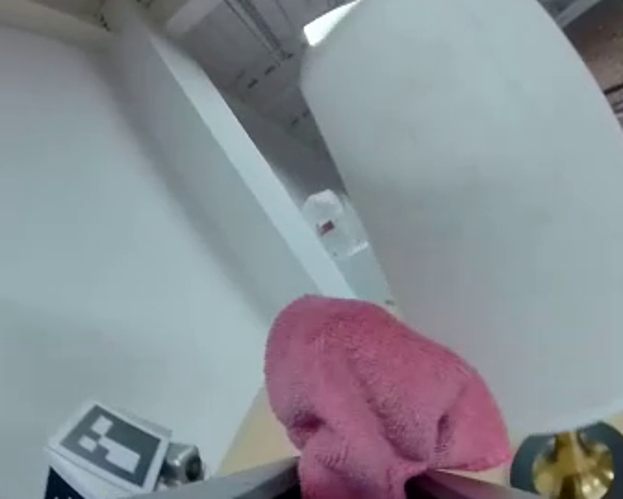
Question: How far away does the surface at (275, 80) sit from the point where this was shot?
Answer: About 3259 millimeters.

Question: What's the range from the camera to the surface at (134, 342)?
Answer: About 687 millimeters.

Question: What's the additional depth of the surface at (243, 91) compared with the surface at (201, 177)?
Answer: About 1962 millimeters.

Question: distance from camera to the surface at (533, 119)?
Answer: About 65 millimeters.

